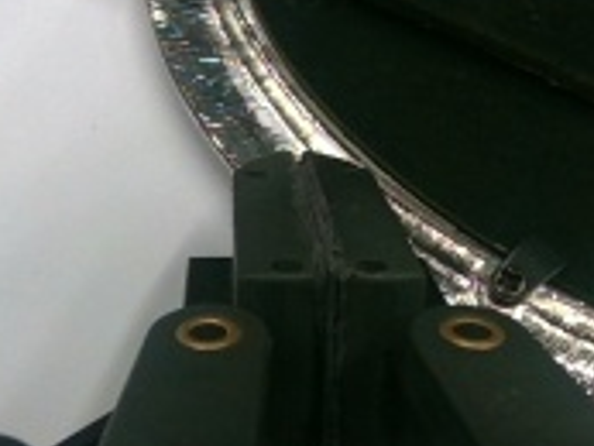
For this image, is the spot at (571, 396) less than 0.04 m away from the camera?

no

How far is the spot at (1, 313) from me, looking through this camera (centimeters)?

10.7 cm

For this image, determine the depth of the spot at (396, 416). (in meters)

0.080 m

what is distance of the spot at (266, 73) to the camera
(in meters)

0.116 m

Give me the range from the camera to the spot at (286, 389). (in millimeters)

81 mm

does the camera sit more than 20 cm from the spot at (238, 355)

no

